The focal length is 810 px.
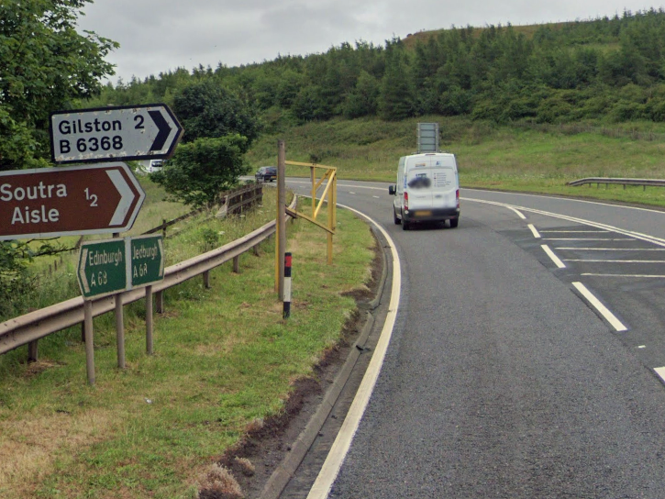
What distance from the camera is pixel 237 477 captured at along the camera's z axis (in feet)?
17.5

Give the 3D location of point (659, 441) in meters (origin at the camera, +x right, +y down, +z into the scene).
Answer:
(2.35, 1.38, 5.63)

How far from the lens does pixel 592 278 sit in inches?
533

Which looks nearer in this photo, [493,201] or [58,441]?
[58,441]

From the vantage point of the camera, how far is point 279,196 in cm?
1167

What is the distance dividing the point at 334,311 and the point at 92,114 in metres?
4.81

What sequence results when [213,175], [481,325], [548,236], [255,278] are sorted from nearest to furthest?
[481,325], [255,278], [548,236], [213,175]

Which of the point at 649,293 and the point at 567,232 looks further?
the point at 567,232

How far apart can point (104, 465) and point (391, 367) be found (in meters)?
3.65

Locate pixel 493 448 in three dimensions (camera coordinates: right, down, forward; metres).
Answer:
(1.15, 1.43, 5.74)

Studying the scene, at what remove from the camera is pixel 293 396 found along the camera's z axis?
7.23 metres

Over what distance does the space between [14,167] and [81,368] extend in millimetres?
3225

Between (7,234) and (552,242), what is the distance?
14.5 metres

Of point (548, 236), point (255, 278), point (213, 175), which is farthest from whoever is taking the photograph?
point (213, 175)

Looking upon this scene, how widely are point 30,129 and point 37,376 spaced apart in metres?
4.00

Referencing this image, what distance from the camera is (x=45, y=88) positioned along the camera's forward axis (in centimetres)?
976

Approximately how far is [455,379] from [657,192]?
31499mm

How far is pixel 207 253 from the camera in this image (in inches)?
461

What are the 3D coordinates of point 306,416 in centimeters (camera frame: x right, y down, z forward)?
(-21, 140, 680)

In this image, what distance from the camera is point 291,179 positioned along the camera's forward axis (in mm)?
66619

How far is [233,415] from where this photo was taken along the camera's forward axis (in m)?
6.51

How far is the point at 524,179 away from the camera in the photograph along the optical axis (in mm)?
52215

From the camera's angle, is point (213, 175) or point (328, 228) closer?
point (328, 228)
